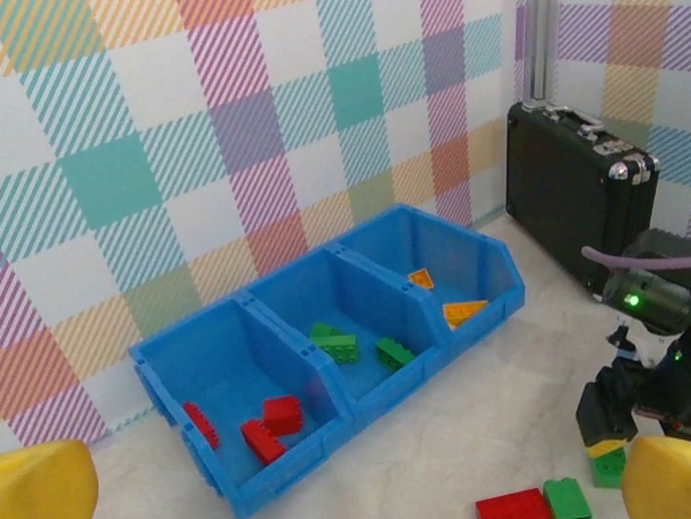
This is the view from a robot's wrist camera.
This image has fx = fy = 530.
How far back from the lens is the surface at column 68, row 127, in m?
roughly 0.553 m

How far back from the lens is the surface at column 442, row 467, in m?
roughly 0.564 m

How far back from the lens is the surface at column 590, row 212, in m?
roughly 0.691 m

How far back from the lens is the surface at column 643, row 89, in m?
roughly 0.828 m

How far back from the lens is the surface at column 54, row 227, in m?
roughly 0.578 m

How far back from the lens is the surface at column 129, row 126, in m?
roughly 0.588 m

